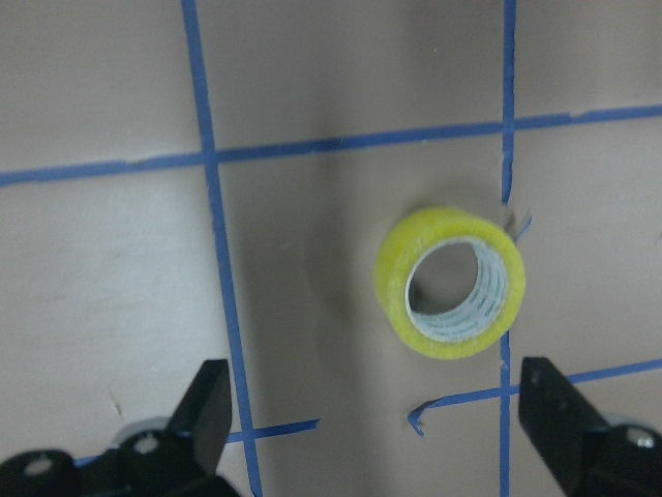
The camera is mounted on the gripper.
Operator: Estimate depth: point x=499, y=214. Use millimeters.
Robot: 405 millimeters.
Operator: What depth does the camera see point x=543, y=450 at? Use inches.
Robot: 5.0 inches.
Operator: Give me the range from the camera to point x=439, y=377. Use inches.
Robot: 17.2 inches.
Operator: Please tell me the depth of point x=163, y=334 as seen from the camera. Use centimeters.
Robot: 38.6 centimeters.
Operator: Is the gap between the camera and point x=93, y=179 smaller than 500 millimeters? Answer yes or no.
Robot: Yes.
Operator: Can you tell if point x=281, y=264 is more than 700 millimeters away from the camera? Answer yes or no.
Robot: No.
